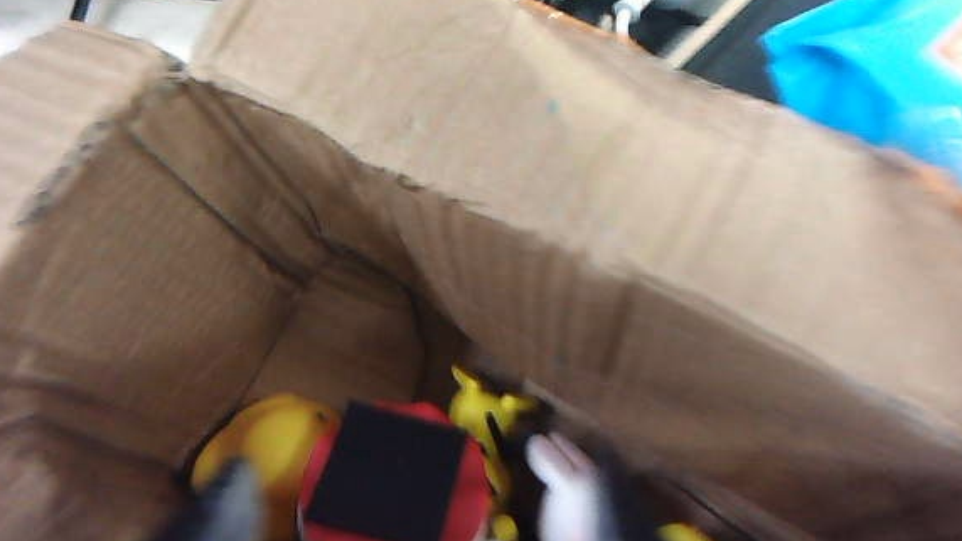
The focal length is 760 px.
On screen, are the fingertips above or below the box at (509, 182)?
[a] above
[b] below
b

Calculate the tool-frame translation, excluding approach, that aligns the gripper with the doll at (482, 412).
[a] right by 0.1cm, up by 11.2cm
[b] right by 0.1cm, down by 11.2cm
b

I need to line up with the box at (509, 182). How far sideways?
Right by 0.9cm

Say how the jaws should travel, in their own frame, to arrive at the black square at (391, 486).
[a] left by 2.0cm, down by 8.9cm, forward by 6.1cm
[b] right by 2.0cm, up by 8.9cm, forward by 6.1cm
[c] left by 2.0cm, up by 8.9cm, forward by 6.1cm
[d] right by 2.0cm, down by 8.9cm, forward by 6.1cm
a

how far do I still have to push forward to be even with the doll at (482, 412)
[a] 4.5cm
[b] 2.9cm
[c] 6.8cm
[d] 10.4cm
d

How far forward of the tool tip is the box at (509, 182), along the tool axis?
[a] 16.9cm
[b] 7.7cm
b

